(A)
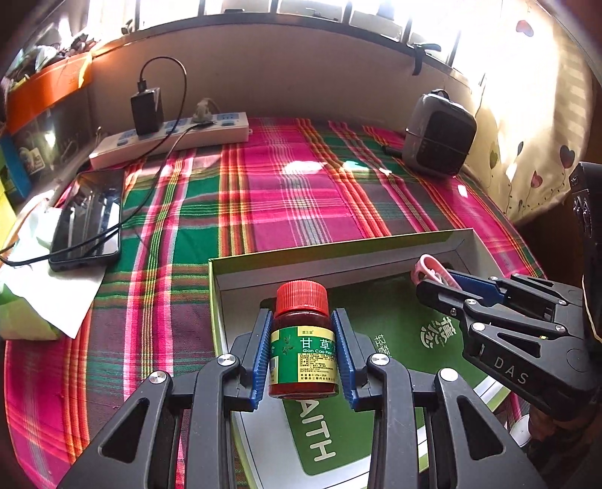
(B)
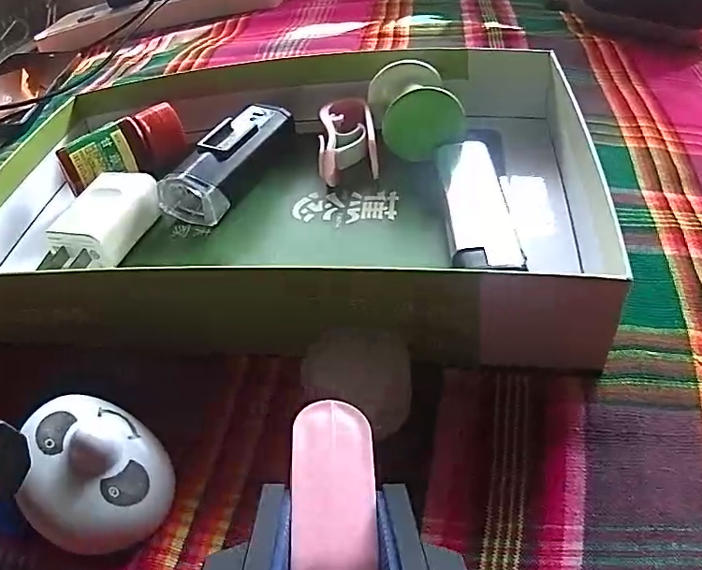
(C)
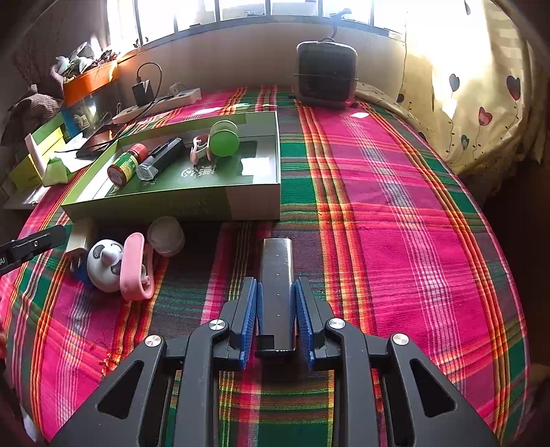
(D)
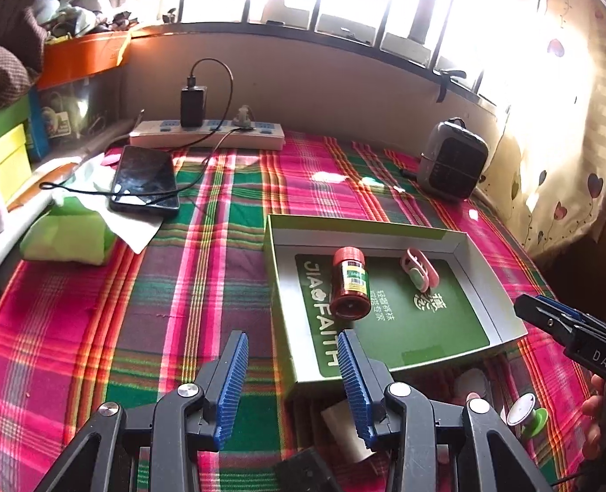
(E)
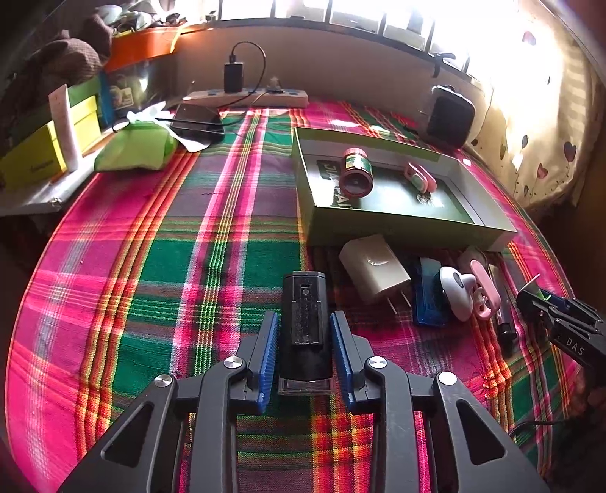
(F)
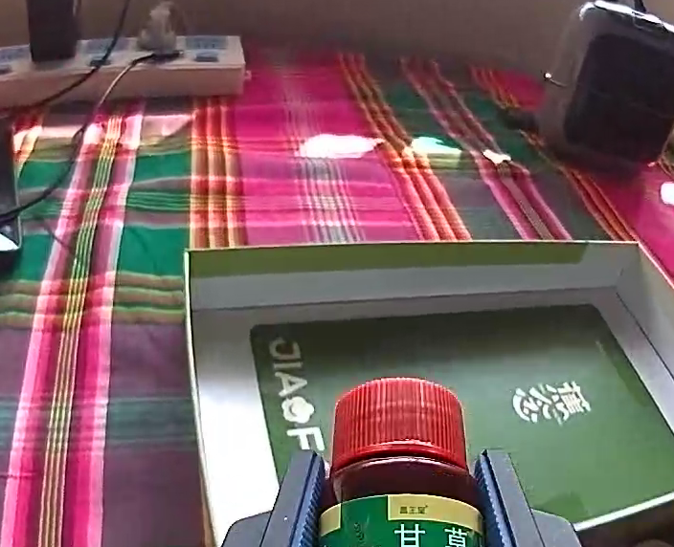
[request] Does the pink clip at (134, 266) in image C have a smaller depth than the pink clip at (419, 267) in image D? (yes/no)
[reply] Yes.
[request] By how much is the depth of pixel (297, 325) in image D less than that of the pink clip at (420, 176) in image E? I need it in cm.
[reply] 4.0cm.
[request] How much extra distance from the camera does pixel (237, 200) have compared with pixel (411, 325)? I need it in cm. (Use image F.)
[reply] Approx. 5.7cm.
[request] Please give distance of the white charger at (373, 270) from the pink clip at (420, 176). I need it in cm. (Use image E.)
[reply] Approx. 16.9cm.
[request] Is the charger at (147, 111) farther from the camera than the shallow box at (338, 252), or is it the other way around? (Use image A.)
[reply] The charger.
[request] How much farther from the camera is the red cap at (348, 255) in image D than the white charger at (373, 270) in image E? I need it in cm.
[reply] 8.2cm.
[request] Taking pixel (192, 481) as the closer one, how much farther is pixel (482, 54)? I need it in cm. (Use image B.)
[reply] Approx. 9.3cm.
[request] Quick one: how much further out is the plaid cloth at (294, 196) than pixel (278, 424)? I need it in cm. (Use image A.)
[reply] Approx. 12.4cm.
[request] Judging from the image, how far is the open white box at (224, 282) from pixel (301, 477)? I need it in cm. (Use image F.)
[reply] Approx. 15.7cm.
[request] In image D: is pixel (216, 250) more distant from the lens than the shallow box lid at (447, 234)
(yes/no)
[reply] No.
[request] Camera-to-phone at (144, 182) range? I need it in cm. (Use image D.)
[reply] Approx. 25.7cm.
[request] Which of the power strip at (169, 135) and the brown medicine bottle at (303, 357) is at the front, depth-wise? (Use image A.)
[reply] The brown medicine bottle.
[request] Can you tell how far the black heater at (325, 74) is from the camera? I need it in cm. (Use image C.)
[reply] Approx. 29.2cm.
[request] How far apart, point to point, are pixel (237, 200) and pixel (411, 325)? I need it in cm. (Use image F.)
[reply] Approx. 12.6cm.
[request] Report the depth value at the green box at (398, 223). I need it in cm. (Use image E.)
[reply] Approx. 15.2cm.
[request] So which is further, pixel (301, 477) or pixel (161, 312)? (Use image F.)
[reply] Pixel (161, 312).
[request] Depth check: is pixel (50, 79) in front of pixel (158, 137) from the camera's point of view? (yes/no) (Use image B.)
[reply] No.
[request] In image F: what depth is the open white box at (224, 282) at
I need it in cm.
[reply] Approx. 25.2cm.
